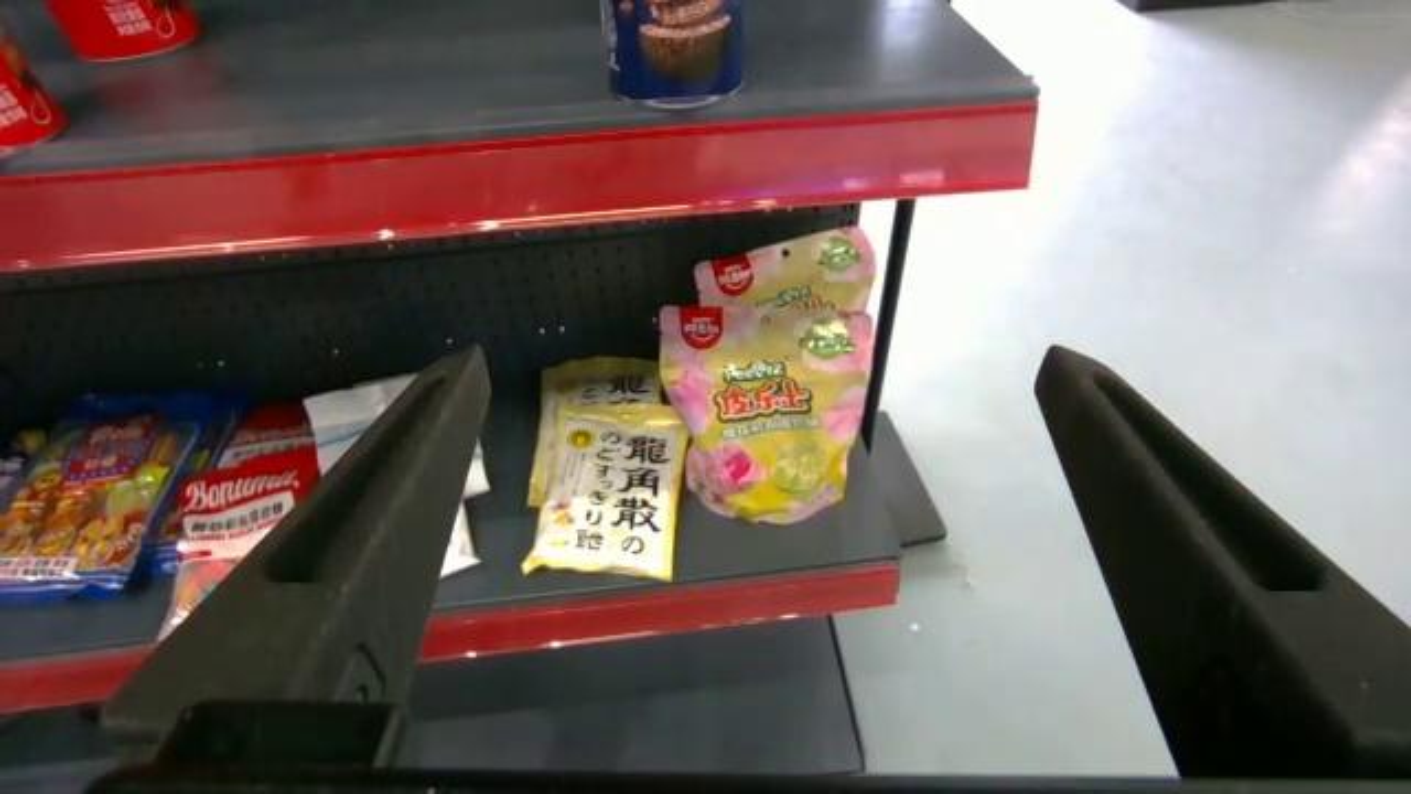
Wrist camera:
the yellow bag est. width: 123 millimeters
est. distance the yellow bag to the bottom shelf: 139 millimeters
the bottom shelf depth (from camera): 636 millimeters
